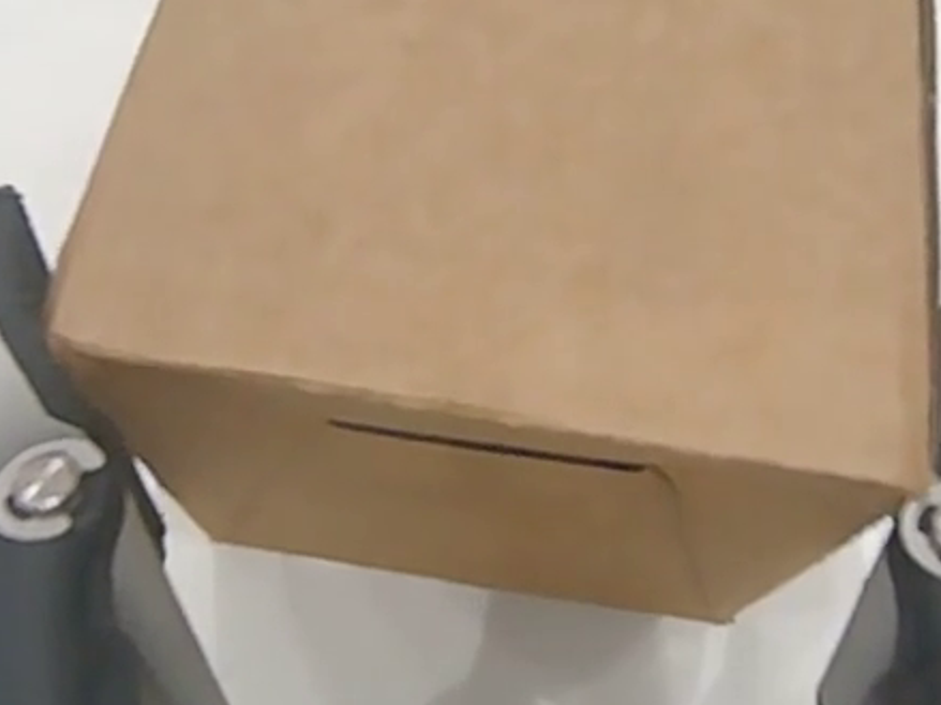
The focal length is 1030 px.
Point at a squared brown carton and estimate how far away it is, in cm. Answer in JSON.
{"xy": [504, 232], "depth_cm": 9.0}
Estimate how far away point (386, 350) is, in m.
0.085
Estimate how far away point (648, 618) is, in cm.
15.5
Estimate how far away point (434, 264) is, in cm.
8.8
